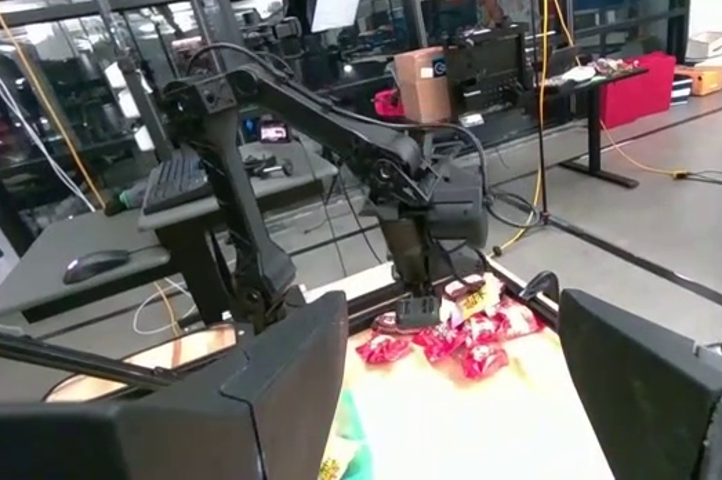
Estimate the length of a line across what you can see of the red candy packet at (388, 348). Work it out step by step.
Actual span ≈ 8.0 cm
Endpoints: (356, 348), (410, 348)
Span in pixels = 410 − 356 = 54 px
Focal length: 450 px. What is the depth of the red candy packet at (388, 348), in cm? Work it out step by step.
Depth = focal length × actual span / span in pixels = 450 × 8.0 / 54 = 66.7 cm
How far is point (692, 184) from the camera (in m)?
2.94
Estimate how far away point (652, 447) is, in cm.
7.1
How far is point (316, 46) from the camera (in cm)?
336.9
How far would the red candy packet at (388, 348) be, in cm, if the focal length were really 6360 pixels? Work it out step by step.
Depth = focal length × actual span / span in pixels = 6360 × 8.0 / 54 = 942.2 cm
